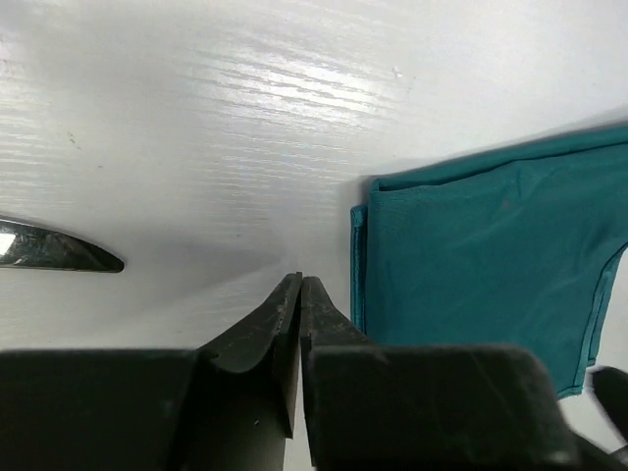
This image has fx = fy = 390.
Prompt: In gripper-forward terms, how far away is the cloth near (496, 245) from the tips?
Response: 5.8 centimeters

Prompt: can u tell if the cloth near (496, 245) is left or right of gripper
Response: right

